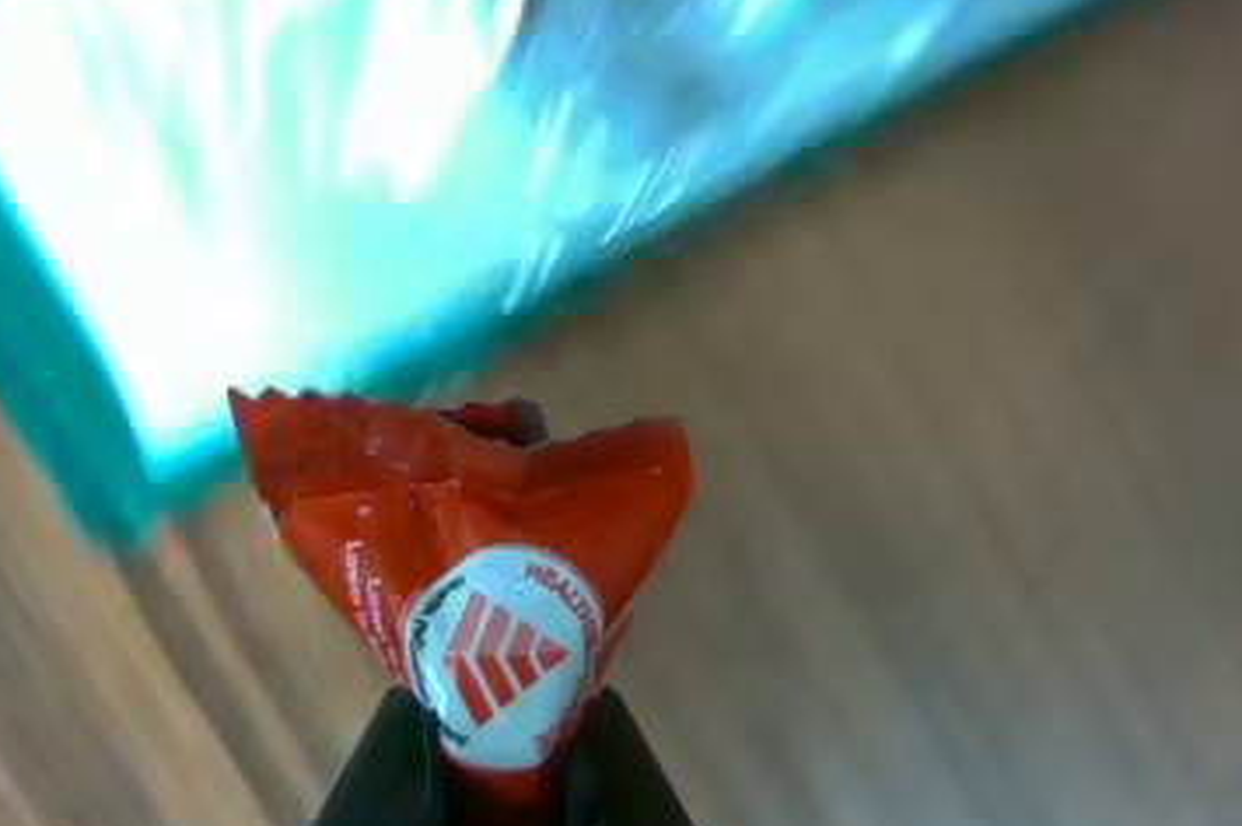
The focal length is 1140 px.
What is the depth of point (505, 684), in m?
0.078
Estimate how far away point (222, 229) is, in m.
0.133
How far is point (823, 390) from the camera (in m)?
0.134
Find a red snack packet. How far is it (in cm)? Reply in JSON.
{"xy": [477, 540], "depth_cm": 8.3}
